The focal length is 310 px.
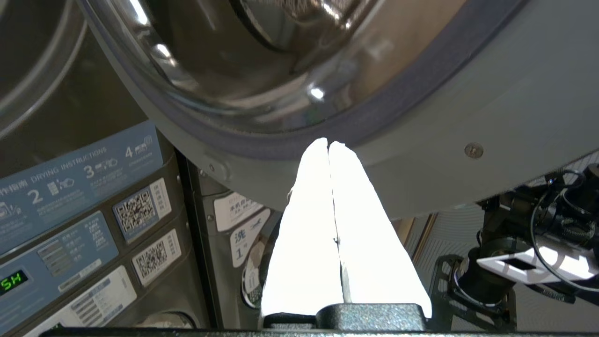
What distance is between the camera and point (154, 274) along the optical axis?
66.3 centimetres

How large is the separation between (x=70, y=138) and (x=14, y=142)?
0.060 metres

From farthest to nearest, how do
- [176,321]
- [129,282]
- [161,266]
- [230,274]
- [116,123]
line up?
[230,274] > [176,321] > [161,266] > [129,282] > [116,123]

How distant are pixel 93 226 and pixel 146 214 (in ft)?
0.335

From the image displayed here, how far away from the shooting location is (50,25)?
0.373 metres

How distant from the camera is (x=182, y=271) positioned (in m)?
0.755

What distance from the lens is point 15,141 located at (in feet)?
1.220

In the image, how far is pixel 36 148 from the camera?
0.391 m

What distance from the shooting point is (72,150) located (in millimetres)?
429

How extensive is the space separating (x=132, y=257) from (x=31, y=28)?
16.06 inches

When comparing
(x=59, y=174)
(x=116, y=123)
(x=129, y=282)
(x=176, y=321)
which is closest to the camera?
(x=59, y=174)

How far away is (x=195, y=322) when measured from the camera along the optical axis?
0.880 m

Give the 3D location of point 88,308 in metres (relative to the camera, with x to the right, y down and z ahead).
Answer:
(-0.374, 0.243, 0.540)

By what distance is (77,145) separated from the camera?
43.3cm

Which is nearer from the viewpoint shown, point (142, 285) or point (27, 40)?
point (27, 40)

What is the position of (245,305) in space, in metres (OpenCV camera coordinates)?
(-0.184, 0.464, 1.058)

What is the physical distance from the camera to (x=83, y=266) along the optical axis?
0.501 meters

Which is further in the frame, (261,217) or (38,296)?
(261,217)

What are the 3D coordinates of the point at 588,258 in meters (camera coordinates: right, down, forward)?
(0.373, 0.110, 0.387)

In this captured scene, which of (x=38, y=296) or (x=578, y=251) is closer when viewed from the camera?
(x=578, y=251)

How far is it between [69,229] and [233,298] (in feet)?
2.096

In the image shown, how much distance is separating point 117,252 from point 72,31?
1.212 ft

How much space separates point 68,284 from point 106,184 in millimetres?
172
